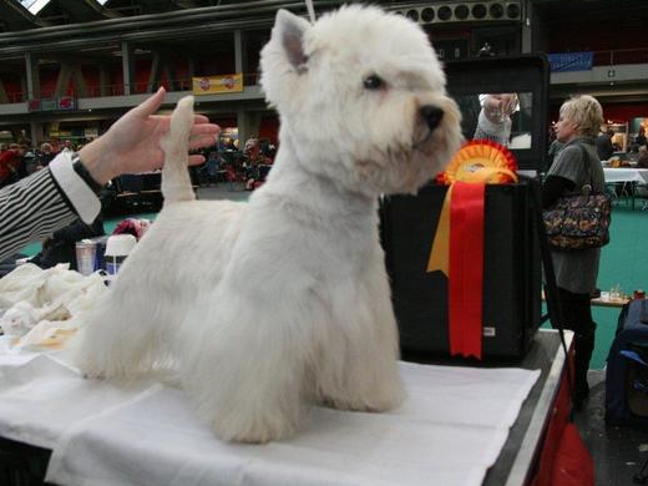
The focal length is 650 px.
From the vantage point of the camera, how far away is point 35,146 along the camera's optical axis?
2416 cm

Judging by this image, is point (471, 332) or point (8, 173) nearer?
point (471, 332)

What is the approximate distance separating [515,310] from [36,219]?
0.98 metres

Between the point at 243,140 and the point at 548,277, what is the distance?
68.8 feet

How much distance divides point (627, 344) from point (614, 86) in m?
17.8

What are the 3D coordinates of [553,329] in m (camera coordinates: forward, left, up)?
(1.80, -0.63, -0.24)

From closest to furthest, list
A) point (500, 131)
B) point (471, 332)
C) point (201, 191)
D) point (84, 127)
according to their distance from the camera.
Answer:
point (471, 332), point (500, 131), point (201, 191), point (84, 127)

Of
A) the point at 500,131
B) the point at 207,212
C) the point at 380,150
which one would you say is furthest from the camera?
the point at 500,131

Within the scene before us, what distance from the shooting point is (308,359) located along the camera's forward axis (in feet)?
3.33

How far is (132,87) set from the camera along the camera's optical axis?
21817 mm

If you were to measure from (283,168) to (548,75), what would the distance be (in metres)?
0.94

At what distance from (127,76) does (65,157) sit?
21.9 meters

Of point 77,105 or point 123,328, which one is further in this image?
point 77,105

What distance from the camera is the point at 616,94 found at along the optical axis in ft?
61.8

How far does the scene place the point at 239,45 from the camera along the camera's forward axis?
19.9 m

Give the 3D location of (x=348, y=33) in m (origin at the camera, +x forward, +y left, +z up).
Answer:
(0.93, -0.03, 0.30)

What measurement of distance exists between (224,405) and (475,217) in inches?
26.7

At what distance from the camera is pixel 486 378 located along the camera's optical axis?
1333 millimetres

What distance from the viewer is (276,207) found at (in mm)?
998

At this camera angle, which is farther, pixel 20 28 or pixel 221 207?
pixel 20 28

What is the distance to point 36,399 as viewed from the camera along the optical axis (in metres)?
1.20

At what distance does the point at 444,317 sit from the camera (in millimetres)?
1471

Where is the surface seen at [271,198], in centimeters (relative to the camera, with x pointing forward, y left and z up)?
(101, 8, 7)
